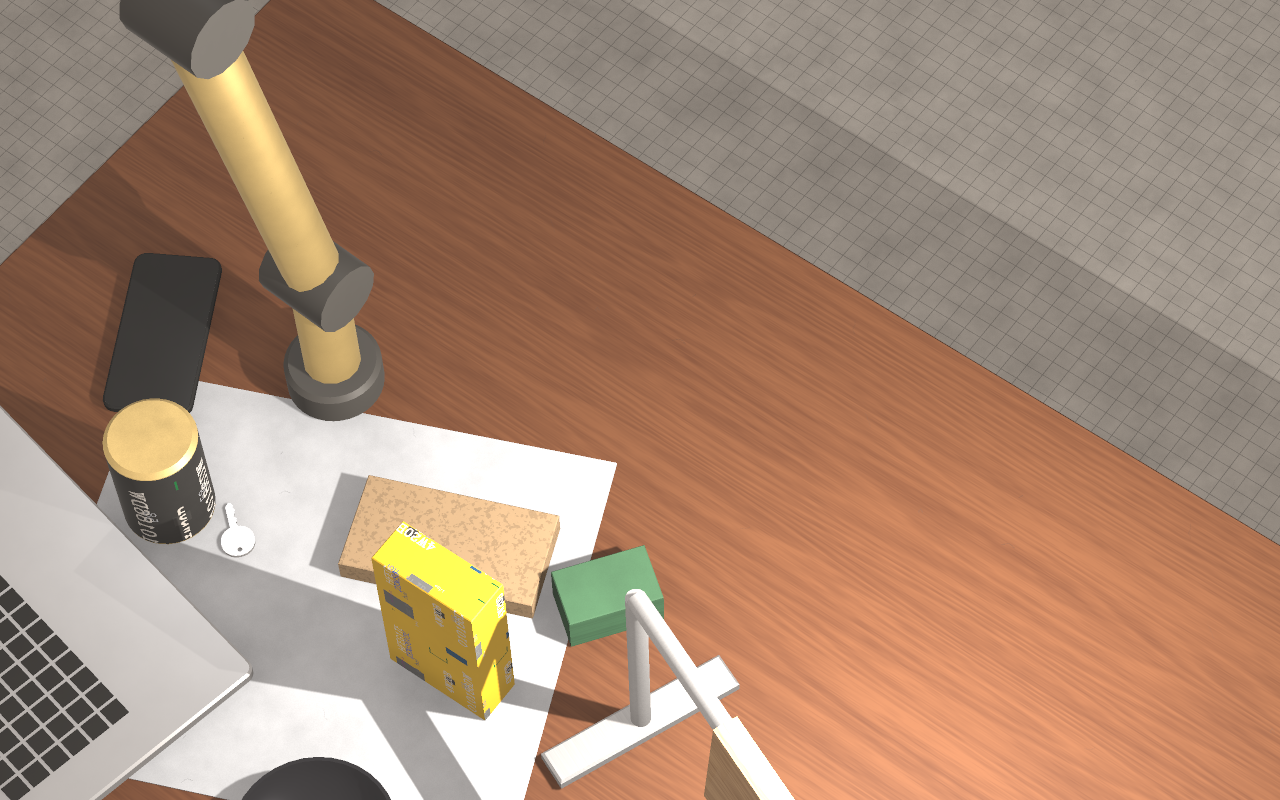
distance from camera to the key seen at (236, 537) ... 8.2 feet
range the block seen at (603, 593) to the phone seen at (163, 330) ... 1.5 feet
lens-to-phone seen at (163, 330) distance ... 8.5 feet
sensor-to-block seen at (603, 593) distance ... 8.0 feet
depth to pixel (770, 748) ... 7.9 feet
